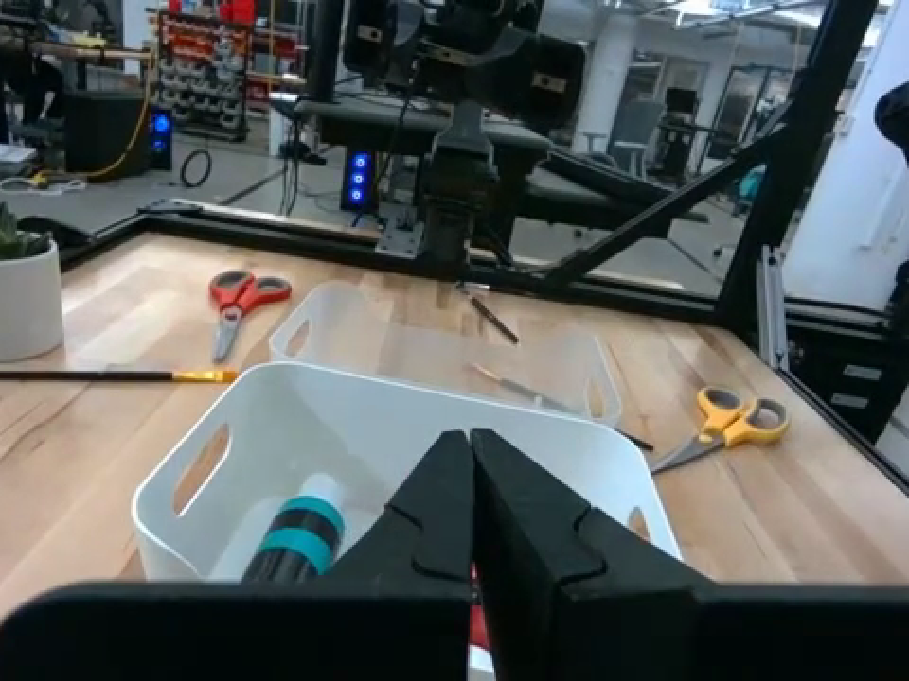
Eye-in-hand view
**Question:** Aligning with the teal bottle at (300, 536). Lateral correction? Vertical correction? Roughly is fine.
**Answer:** left: 59 millimeters; down: 109 millimeters

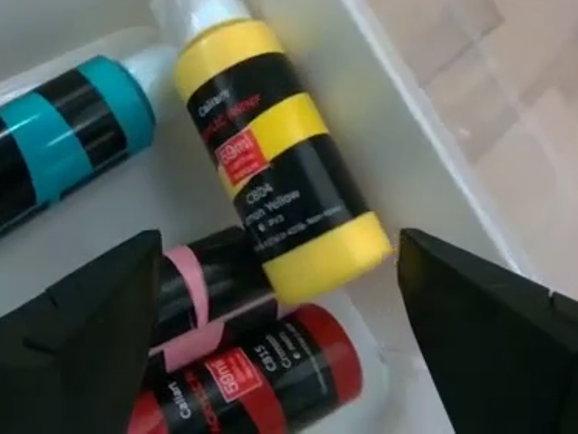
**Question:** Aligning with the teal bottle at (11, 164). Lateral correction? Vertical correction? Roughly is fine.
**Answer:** left: 70 millimeters; up: 10 millimeters

